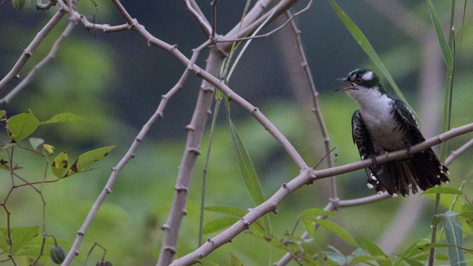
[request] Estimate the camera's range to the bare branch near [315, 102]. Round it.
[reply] 0.96 m
